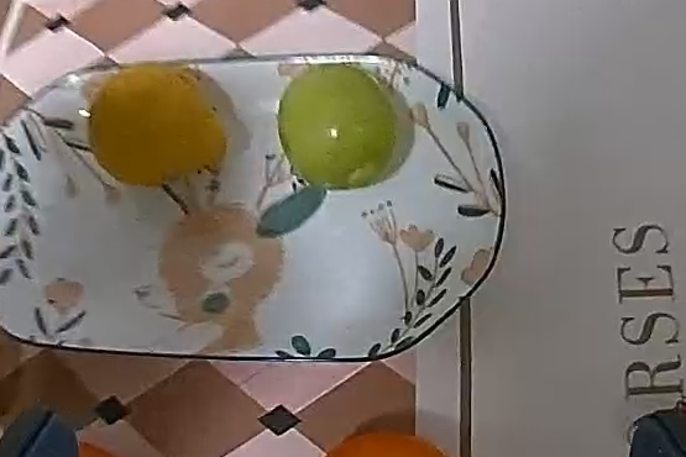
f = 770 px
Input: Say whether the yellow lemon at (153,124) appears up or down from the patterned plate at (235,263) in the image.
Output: up
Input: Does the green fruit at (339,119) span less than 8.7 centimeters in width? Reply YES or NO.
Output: YES
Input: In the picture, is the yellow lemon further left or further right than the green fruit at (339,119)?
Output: left
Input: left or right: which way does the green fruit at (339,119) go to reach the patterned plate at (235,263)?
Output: left
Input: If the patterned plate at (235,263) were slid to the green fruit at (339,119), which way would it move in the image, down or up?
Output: up
